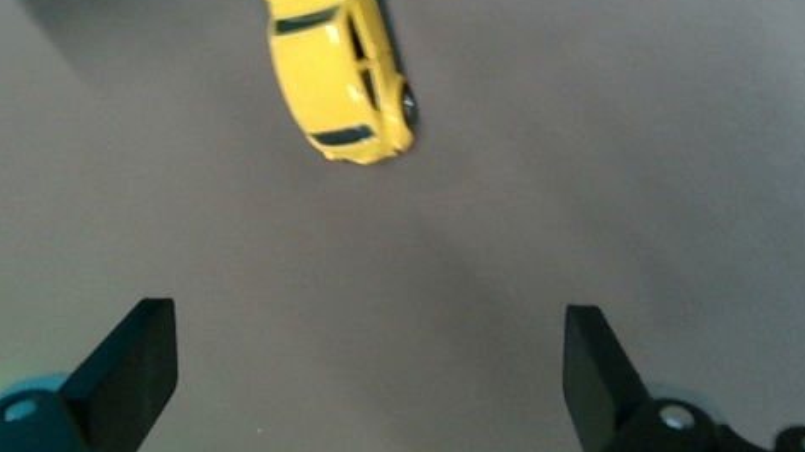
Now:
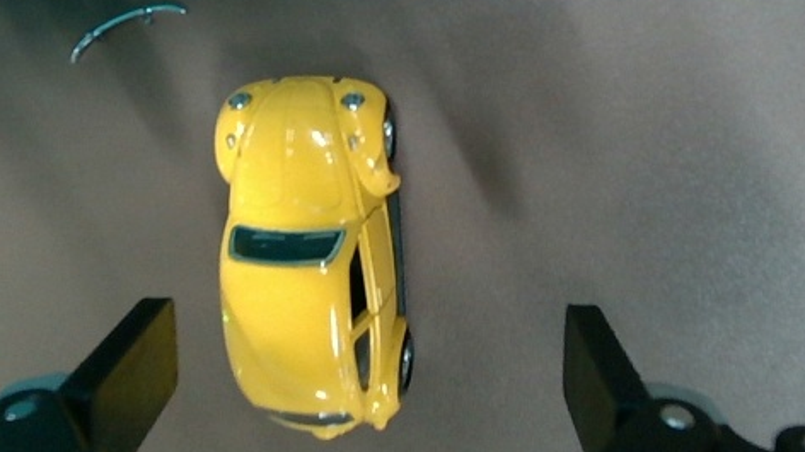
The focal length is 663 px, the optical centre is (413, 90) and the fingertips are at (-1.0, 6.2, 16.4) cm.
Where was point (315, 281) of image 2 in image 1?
[325, 34]
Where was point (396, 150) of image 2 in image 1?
out of view
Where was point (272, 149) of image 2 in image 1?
out of view
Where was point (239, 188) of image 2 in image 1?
out of view
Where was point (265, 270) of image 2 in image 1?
[294, 35]
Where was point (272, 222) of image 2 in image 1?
[296, 11]
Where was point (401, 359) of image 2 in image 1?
[403, 99]
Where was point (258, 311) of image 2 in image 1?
[295, 61]
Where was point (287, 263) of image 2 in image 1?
[306, 28]
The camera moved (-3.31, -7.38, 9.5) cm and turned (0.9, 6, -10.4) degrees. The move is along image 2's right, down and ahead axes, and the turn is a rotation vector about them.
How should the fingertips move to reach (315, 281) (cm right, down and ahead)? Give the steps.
Match in image 1: (325, 34)
Lens distortion: small
With the camera's turn undone = (325, 34) rotated by (-0.9, -6, 10.4) degrees = (265, 22)
Parallax in y = 22 - 281 = -259 px
Pixels from centre = 22 - 90 = -68 px
Depth = (focal length * move down - pixels from centre * move ahead) / parallax = (663 * (-7.38) - (-68) * 9.5) / (-259) = (-4892.94 - (-646)) / (-259) = -4246.94 / (-259) = 16.4 cm
Right of the camera = (x - centre x) * depth / focal length = (315 - 413) * 16.4 / 663 = -2.4 cm
Down from the camera = (y - centre y) * depth / focal length = (281 - 90) * 16.4 / 663 = 4.7 cm
From the fingertips = (right, down, depth) - fingertips = (-2.4, 4.7, 16.4) - (-1.0, 6.2, 16.4) = (-1.4, -1.5, 0.0) cm
Between the fingers? maybe
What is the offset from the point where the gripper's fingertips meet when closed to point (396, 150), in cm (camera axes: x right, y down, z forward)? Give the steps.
Match in image 1: out of view, so can't triangulate
Depth by eye ~ 19.1 cm
Right of the camera = (x - centre x) * depth / focal length = (396 - 413) * 19.1 / 663 = -0.5 cm
Down from the camera = (y - centre y) * depth / focal length = (150 - 90) * 19.1 / 663 = 1.7 cm
From the fingertips = (right, down, depth) - fingertips = (-0.5, 1.7, 19.1) - (-1.0, 6.2, 16.4) = (0.5, -4.5, 2.7) cm
Between the fingers? no
